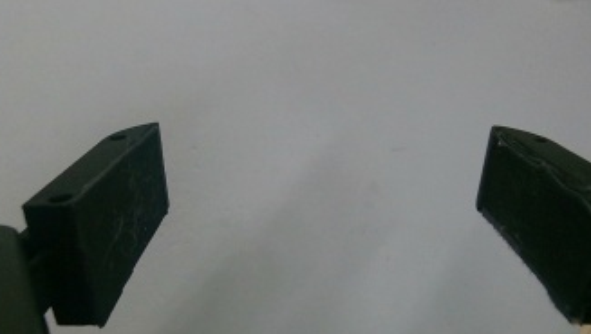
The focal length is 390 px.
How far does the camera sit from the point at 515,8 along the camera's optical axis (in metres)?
0.248

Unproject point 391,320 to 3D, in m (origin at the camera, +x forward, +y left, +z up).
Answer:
(0.147, -0.036, -0.057)

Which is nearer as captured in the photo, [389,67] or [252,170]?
[252,170]

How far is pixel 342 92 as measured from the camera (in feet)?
0.649

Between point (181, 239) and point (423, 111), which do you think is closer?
point (181, 239)

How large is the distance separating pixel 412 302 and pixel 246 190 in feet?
0.260

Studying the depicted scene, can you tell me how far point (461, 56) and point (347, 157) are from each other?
101 millimetres

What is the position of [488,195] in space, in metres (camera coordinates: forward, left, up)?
(0.100, -0.049, -0.007)

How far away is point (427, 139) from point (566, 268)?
120 millimetres

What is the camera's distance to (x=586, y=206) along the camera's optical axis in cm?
6.9

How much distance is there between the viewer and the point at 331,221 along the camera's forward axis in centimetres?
16.4

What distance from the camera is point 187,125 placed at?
17.8 centimetres

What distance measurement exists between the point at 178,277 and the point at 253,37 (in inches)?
5.12

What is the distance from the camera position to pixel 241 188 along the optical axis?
16.6cm

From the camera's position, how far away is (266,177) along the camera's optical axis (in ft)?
0.557

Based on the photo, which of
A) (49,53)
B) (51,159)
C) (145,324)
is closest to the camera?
(145,324)

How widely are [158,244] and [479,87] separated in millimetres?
179

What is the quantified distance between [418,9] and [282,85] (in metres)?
0.107

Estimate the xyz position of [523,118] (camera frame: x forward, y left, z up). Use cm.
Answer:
(20.3, -11.9, 2.6)

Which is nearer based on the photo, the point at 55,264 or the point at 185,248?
the point at 55,264

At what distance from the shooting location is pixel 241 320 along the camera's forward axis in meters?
0.141

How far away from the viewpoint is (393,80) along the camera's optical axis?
20.6 centimetres

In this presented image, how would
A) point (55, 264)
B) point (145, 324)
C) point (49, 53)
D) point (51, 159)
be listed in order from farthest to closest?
point (49, 53)
point (51, 159)
point (145, 324)
point (55, 264)
